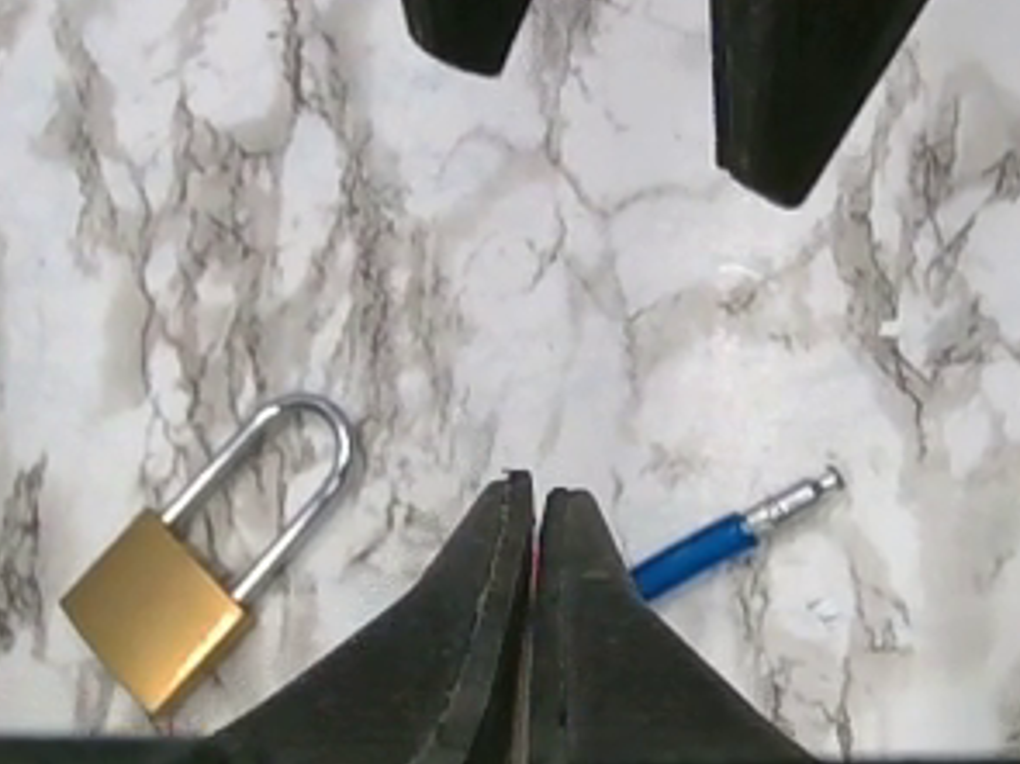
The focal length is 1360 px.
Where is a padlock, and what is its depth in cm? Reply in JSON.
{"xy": [153, 610], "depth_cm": 45.3}
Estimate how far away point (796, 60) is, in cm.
12.7
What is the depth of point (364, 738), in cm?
8.1
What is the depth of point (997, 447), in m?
0.42
